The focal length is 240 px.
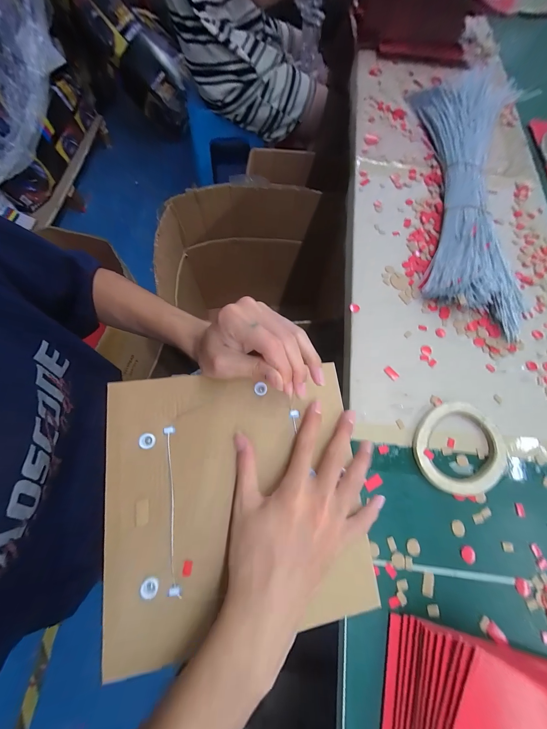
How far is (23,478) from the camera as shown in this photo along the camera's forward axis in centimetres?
19.8

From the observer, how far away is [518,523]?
26.6 cm

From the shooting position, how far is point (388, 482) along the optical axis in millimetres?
275

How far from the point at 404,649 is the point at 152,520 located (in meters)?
0.257

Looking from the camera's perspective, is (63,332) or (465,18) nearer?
(63,332)

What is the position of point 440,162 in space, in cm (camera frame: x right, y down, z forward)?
(29.7, -35.8, 43.2)

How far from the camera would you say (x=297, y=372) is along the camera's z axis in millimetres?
195

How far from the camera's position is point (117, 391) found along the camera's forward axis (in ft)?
0.726

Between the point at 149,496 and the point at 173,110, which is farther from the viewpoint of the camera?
the point at 173,110

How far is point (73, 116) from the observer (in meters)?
1.355

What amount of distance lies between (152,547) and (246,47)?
121.5 cm

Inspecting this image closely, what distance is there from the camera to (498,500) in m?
0.272

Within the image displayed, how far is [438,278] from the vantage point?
335 millimetres

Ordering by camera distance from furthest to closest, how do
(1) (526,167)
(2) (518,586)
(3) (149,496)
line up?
(1) (526,167) → (2) (518,586) → (3) (149,496)

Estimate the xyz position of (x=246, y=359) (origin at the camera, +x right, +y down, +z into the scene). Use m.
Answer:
(-0.022, -0.004, 0.199)

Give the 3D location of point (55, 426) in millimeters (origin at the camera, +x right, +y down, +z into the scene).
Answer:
(-218, 62, 244)

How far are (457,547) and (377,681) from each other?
5.81 inches

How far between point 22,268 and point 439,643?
50.3 cm

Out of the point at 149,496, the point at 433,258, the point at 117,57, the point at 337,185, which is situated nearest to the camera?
the point at 149,496

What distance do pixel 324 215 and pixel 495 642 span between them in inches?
34.50

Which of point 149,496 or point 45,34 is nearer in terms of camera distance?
point 149,496

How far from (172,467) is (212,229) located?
809mm

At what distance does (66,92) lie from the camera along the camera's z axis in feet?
4.364
